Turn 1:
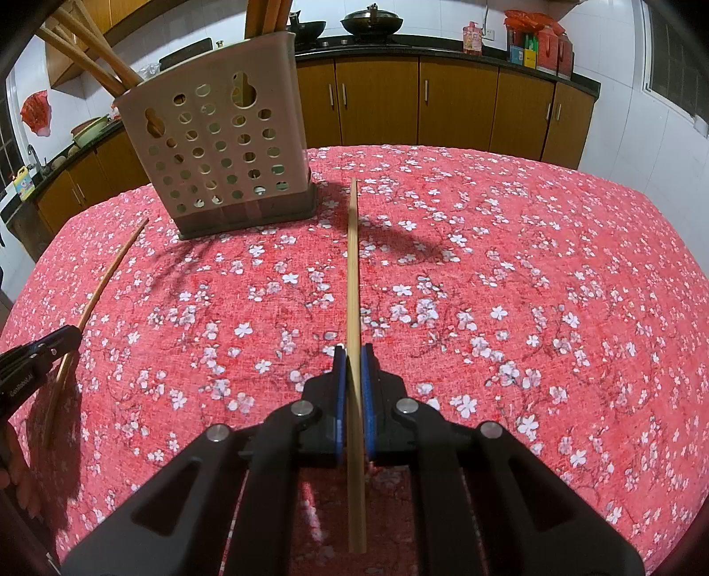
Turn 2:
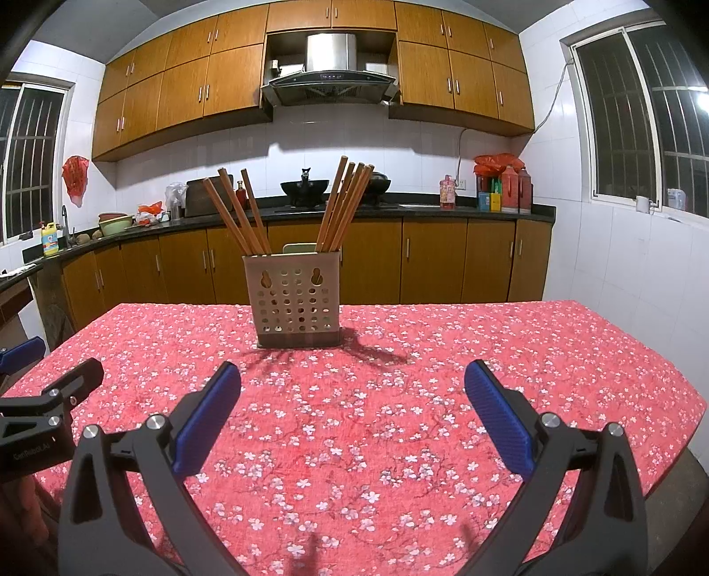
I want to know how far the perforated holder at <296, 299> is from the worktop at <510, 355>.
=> ~33.0 cm.
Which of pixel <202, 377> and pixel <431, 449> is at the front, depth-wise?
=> Pixel <431, 449>.
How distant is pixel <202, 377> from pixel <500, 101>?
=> ~227.6 cm.
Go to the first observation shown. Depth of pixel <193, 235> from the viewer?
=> ~20.7 cm.
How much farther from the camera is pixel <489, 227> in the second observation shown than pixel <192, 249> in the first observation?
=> 133.5 cm.
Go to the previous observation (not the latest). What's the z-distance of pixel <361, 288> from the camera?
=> ~15.9 cm.
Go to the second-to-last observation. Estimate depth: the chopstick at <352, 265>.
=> ~16.4 cm.
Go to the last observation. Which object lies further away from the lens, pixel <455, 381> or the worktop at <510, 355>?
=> The worktop at <510, 355>.
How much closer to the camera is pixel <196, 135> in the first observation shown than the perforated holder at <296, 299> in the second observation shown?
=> 23.2 cm.
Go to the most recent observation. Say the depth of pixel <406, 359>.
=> ~36.8 cm.
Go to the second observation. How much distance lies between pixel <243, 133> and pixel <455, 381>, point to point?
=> ~216.9 cm.
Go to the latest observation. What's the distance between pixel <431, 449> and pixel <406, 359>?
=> ~16.1 cm.
